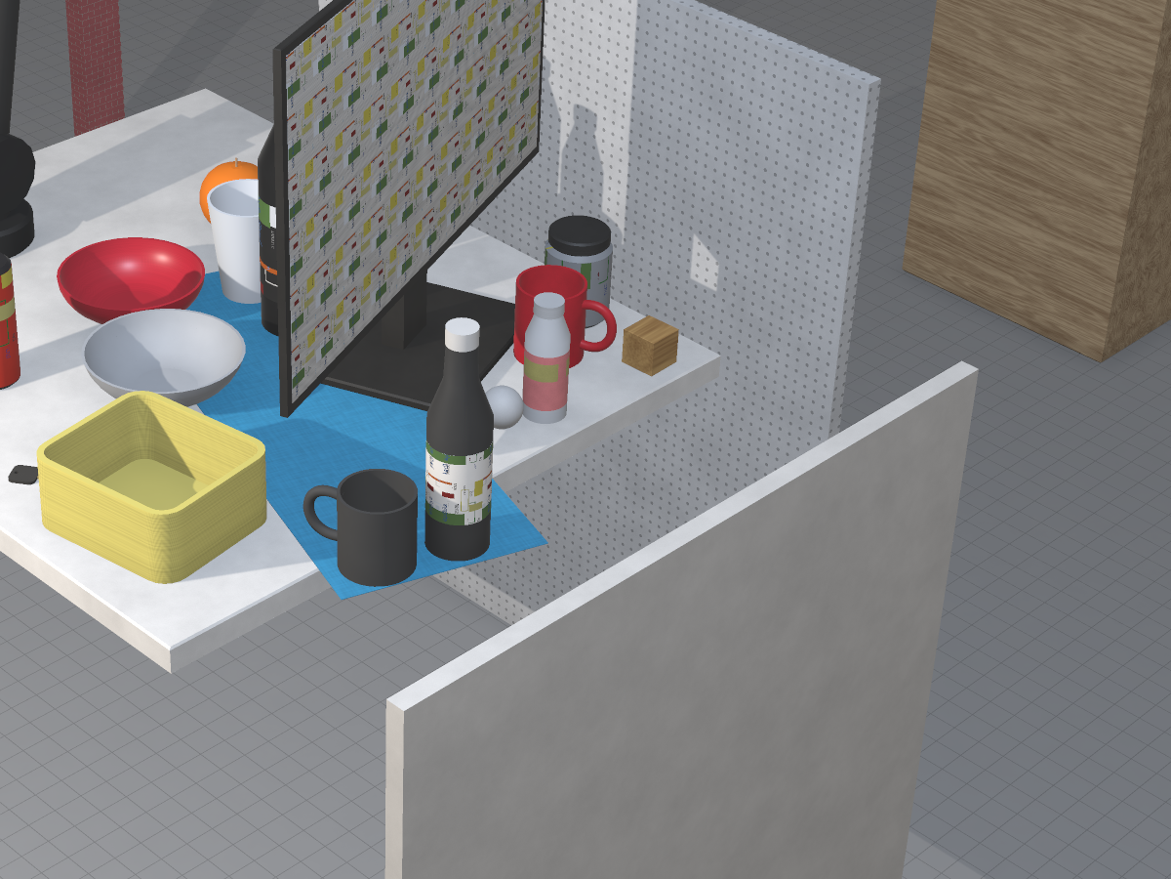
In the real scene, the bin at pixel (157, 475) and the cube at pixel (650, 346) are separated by 0.5 meters, point to point.
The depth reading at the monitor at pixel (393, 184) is 2.5 meters.
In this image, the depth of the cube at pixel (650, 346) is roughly 2.7 meters.
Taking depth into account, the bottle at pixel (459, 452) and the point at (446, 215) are 0.4 meters apart.
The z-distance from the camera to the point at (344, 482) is 2.4 meters.
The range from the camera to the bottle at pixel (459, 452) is 2.3 meters.
